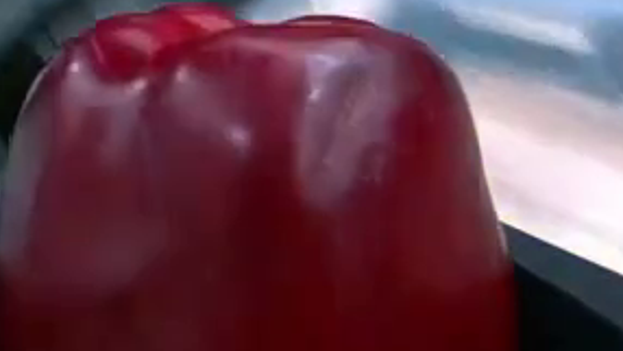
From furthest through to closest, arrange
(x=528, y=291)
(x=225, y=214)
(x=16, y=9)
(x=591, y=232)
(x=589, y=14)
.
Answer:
(x=16, y=9) > (x=591, y=232) > (x=589, y=14) > (x=528, y=291) > (x=225, y=214)

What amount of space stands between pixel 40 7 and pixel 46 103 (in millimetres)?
640

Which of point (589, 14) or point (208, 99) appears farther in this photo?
point (589, 14)

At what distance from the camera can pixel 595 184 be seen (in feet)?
1.373

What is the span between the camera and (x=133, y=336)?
0.225 ft

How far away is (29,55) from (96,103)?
0.663m

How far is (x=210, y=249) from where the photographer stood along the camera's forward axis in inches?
2.67

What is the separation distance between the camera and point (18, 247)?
74 mm

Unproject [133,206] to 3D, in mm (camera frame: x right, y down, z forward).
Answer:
(-18, 3, 69)

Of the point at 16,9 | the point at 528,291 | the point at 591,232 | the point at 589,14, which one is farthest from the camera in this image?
the point at 16,9

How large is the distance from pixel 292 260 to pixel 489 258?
0.026m

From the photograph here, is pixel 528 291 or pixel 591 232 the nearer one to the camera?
pixel 528 291

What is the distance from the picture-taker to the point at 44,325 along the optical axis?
71 mm

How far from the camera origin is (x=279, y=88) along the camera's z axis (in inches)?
2.76

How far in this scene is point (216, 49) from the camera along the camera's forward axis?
2.85 inches

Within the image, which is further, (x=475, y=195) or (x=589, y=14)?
(x=589, y=14)

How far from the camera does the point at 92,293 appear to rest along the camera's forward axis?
69mm

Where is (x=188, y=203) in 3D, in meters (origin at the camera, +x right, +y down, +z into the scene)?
(-0.012, 0.003, 0.068)

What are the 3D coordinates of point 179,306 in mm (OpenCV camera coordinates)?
(-13, 13, 68)

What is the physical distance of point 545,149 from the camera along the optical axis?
44.9cm

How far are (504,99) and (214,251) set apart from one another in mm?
446
